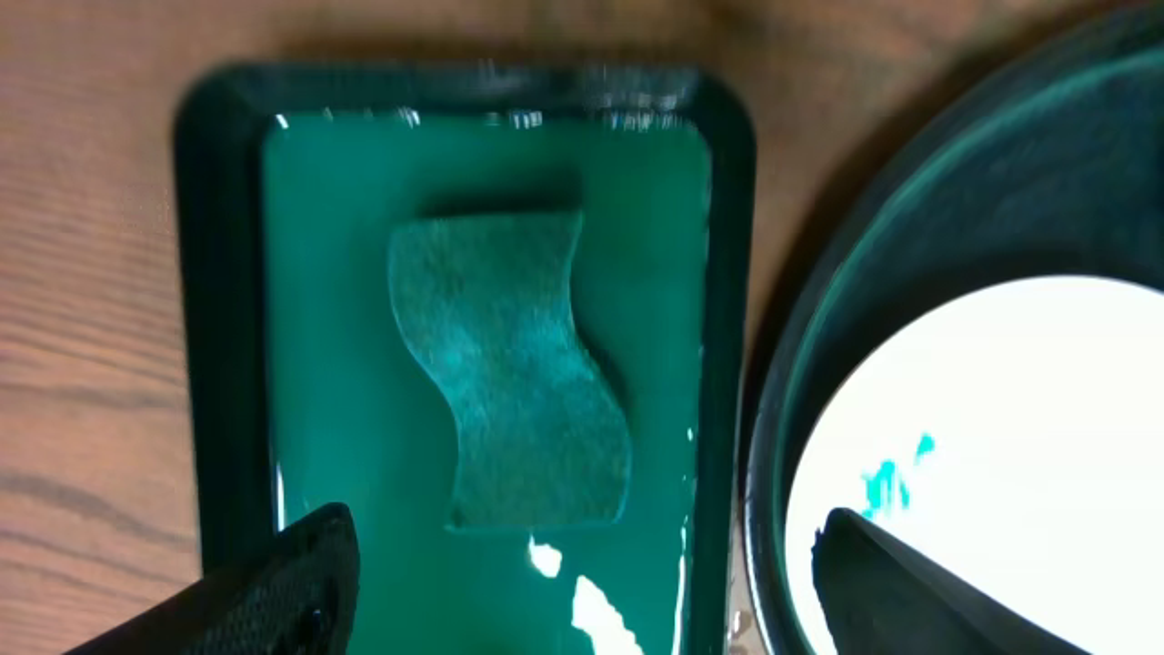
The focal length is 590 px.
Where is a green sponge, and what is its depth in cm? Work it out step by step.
Location: (513, 372)
Endpoints: (476, 215), (544, 527)
Size in the image = √((544 - 476)² + (527 - 215)²) = 319 px
Physical size ≈ 11.6 cm
Distance from the camera = focal length × physical size / size in the image = 590 × 11.6 / 319 = 21.5 cm
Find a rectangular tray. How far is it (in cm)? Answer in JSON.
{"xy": [228, 328], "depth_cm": 22.0}
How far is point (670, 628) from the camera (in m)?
0.249
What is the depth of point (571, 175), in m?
0.228
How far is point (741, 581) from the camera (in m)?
0.241
